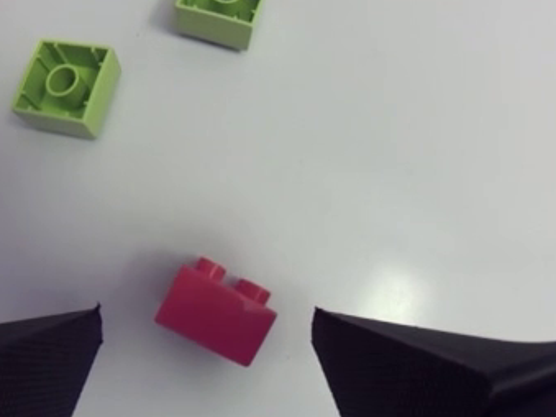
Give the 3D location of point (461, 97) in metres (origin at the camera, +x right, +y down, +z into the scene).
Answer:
(0.097, -0.056, 0.171)

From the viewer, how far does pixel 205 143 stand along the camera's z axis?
0.461 ft

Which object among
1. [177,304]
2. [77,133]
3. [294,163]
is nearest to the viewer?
[177,304]

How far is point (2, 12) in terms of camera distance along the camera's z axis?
5.11 inches

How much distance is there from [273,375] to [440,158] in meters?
0.12

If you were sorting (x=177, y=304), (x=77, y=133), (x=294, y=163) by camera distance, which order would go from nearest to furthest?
(x=177, y=304) < (x=77, y=133) < (x=294, y=163)

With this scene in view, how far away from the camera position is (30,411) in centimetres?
5.5

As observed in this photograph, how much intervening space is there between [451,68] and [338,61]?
6.7 centimetres

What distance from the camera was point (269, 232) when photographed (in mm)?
141

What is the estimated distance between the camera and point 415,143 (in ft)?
0.53

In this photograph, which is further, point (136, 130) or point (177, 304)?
point (136, 130)

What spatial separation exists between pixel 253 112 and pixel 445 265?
10.6 centimetres

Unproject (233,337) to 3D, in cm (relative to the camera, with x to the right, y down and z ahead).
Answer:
(-1.2, 3.7, 10.4)

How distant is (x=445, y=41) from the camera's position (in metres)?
0.17

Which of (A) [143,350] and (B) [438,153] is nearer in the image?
(A) [143,350]

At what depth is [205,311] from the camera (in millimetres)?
103

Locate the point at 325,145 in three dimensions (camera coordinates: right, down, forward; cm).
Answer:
(2.0, -2.6, 15.0)

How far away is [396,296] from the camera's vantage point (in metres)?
0.15

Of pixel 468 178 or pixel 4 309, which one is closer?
pixel 4 309

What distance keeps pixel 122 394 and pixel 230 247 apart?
72mm

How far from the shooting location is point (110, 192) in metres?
0.13

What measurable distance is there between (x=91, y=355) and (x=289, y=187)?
9.3 cm

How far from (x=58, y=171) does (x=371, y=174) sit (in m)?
0.13
